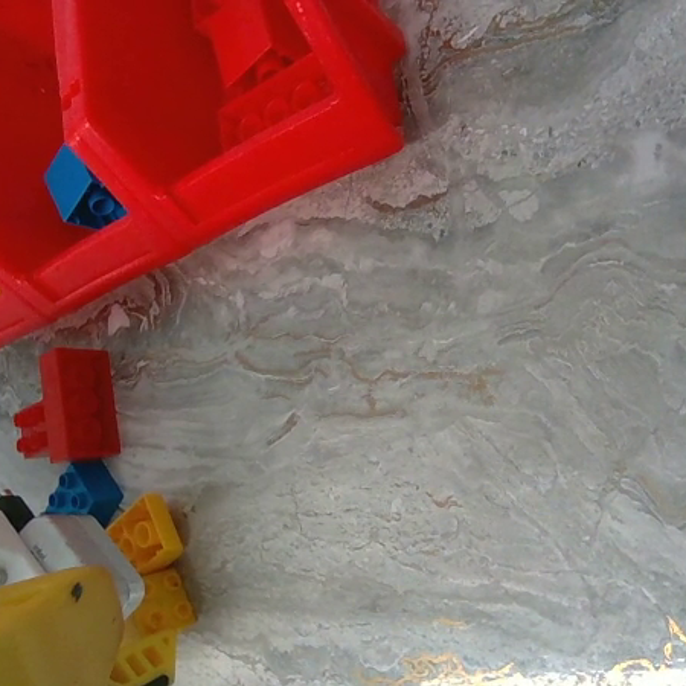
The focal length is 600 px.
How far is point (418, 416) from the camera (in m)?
0.24
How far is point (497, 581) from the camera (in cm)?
22.4
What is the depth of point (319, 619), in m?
0.27
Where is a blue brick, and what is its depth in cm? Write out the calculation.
Location: (87, 491)
Edge pixels: (58, 483), (121, 498)
Size in the image = sqrt((121 - 58)**2 + (498 - 483)**2) = 65 px
True size ~ 3.7 cm
Depth = focal length * true size / size in the image = 600 * 3.7 / 65 = 34.2 cm
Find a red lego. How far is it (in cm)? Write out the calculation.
Location: (70, 427)
Edge pixels: (57, 350), (70, 460)
Size in the image = sqrt((70 - 57)**2 + (460 - 350)**2) = 111 px
True size ~ 6.3 cm
Depth = focal length * true size / size in the image = 600 * 6.3 / 111 = 34.1 cm
